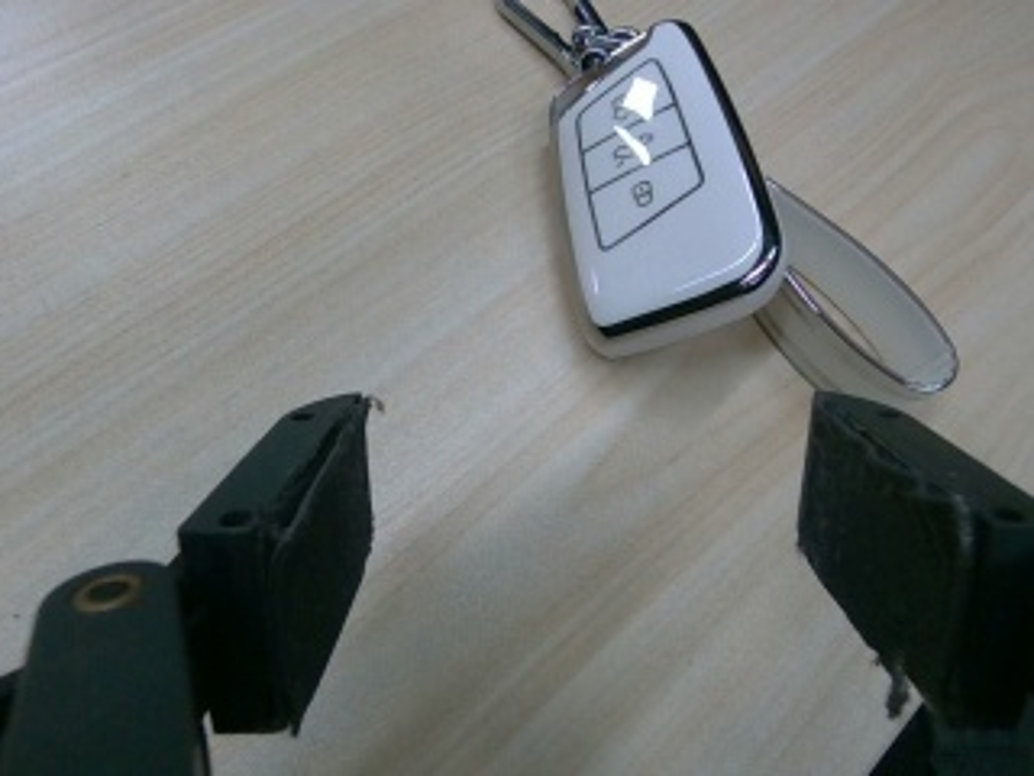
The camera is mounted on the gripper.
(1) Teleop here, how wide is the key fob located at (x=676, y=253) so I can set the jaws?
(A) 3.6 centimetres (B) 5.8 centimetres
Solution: A
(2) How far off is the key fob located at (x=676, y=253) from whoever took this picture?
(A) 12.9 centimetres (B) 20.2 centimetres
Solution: A
